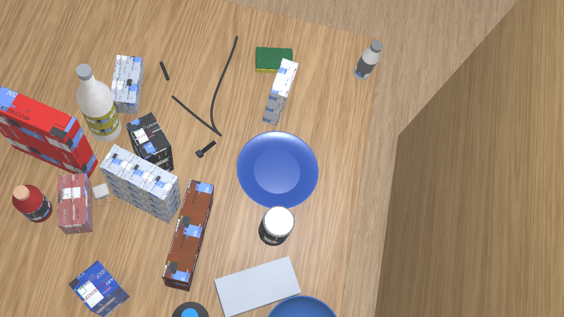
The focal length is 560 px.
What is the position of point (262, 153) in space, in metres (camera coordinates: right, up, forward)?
(-0.051, 0.012, 1.439)

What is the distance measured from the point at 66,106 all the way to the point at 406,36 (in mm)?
1483

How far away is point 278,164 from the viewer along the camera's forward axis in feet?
4.710

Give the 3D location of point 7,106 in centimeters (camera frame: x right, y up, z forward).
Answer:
(-55.2, 10.4, 110.9)

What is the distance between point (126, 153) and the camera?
3.849 ft

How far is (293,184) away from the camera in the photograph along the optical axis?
142.3cm

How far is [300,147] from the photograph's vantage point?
1.450m

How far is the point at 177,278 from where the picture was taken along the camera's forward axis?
3.787ft

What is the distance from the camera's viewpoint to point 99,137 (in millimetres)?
1367

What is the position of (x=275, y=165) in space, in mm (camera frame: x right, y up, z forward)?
(-18, -17, 1434)

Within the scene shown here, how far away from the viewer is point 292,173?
4.700 ft

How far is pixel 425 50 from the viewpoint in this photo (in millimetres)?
2352

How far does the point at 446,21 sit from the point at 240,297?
5.474 feet

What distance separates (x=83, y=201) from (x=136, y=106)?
288 mm

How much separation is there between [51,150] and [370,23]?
5.047 feet

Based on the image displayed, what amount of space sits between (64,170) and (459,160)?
1.021 metres

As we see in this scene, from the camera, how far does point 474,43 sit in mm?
2400
